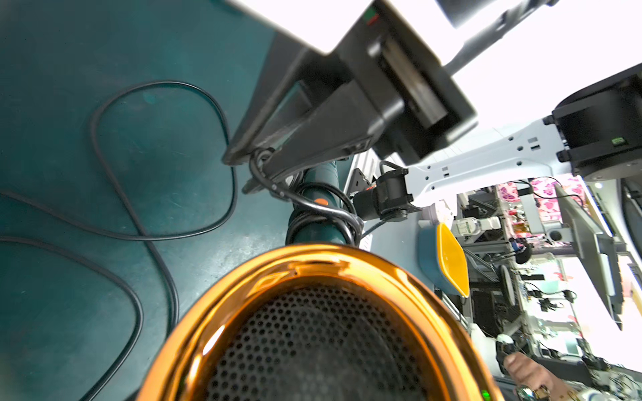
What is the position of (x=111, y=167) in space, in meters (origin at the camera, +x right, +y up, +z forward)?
(-0.209, 0.024, 0.228)

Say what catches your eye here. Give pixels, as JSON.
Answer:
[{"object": "black cord", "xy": [326, 213]}]

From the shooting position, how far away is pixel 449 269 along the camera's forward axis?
73.2cm

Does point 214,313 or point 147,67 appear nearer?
point 214,313

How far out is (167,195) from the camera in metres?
0.258

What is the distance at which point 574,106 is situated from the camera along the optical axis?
25.7 cm

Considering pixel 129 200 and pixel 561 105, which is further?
pixel 561 105

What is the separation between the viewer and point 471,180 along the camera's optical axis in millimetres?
345

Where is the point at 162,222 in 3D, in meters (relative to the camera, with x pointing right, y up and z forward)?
(-0.172, -0.030, 0.249)

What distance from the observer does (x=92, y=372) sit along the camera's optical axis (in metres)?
0.189

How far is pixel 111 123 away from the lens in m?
0.237

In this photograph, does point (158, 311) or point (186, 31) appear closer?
point (158, 311)

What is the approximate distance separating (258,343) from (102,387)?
23.9 cm

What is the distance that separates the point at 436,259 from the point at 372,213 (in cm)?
34.1

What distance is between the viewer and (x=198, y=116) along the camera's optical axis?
0.306 meters

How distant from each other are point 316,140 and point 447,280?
74.2cm

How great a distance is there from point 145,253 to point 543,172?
0.471m

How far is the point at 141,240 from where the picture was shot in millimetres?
232
